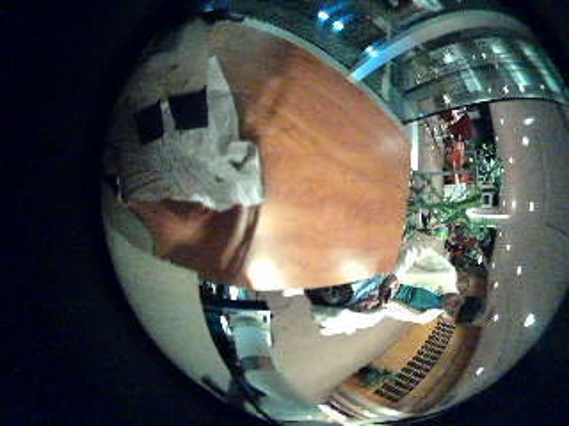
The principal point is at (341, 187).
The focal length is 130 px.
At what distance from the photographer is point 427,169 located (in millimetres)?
2918

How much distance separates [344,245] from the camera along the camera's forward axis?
0.34 meters

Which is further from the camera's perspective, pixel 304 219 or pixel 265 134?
pixel 304 219

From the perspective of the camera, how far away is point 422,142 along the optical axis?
290.8 centimetres

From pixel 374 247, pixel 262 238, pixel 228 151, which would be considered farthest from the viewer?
pixel 374 247

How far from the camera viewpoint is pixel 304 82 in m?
0.28

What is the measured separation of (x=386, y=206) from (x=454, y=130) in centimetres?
434.8

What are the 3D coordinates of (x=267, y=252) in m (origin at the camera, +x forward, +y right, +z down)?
(0.227, -0.146, 0.130)

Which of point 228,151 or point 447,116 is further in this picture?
point 447,116

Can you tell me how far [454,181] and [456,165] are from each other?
0.56 m

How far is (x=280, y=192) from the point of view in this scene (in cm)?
24.9

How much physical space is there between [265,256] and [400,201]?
501mm

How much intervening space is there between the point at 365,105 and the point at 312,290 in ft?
2.77

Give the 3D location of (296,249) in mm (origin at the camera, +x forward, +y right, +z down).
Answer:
(264, -98, 133)

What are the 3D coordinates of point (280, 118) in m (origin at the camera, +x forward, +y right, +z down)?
(0.247, -0.130, -0.147)

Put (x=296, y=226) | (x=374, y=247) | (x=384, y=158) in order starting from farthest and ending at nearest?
(x=384, y=158) → (x=374, y=247) → (x=296, y=226)

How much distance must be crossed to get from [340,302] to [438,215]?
774 millimetres

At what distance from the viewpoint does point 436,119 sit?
10.775 ft

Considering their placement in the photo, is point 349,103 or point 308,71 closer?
point 308,71

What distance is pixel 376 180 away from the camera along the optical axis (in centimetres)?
42.6

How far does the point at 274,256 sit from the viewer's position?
0.772 feet

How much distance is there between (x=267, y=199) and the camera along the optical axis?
0.770 feet

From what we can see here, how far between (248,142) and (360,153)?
289mm
